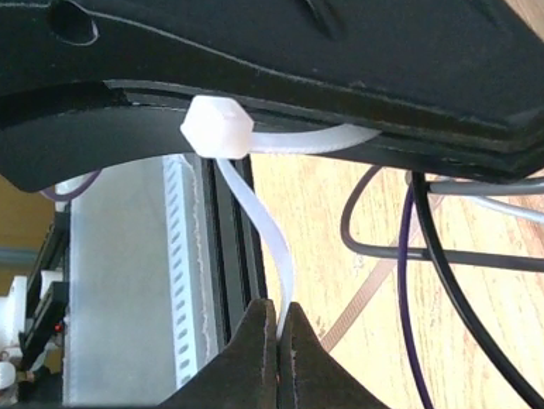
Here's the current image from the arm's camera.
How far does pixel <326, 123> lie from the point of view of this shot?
Roughly 9.4 centimetres from the viewpoint.
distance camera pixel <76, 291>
72.6 centimetres, roughly.
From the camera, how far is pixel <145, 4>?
Pixel <145, 4> sits about 9.8 centimetres away.
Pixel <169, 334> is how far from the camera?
Maybe 41.3 centimetres.
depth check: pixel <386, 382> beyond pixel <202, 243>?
nope
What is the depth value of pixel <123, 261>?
54.8 centimetres.
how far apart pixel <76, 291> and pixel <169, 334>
Roughly 36.0 centimetres.
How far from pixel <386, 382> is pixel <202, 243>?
approx 19.7 centimetres
